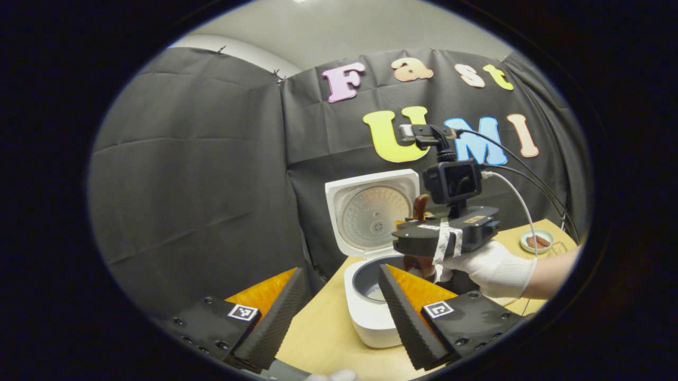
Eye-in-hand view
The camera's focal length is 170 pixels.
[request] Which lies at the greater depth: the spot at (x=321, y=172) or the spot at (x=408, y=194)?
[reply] spot at (x=321, y=172)
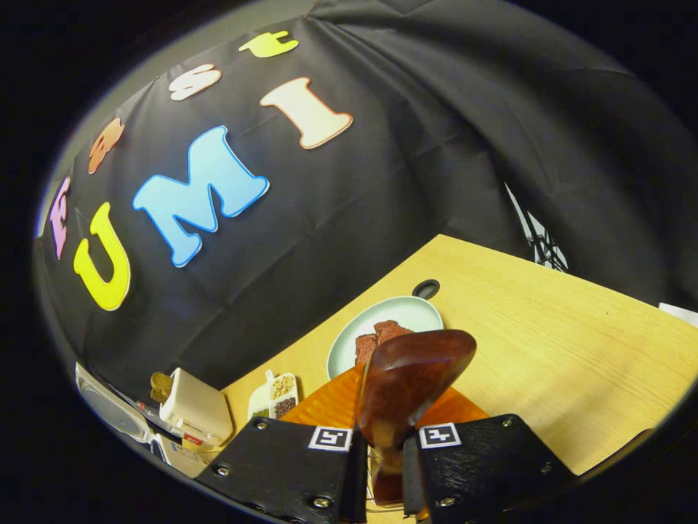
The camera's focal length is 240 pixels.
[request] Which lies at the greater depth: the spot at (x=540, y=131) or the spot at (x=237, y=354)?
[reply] spot at (x=237, y=354)
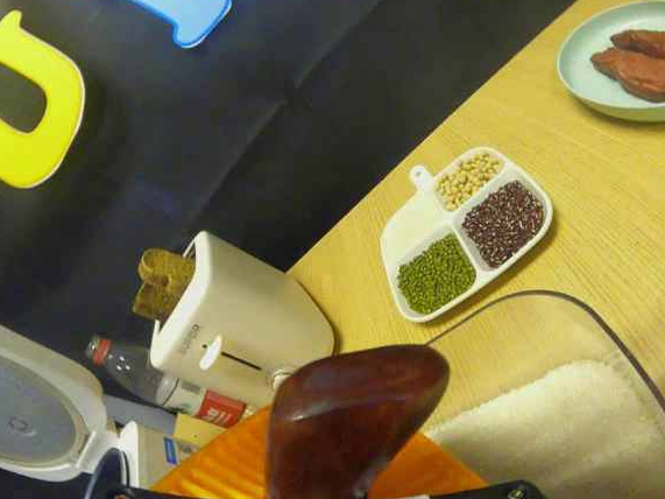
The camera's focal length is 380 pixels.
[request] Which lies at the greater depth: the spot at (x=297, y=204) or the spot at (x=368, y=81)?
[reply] spot at (x=297, y=204)
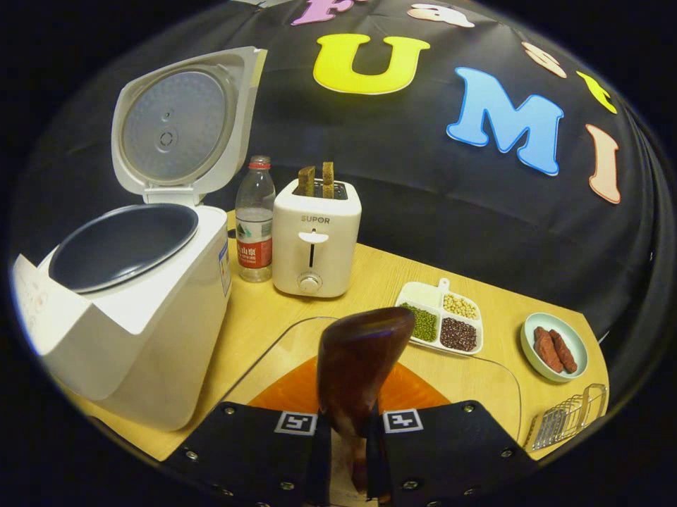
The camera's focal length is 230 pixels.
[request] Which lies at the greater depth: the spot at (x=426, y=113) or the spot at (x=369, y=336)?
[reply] spot at (x=426, y=113)
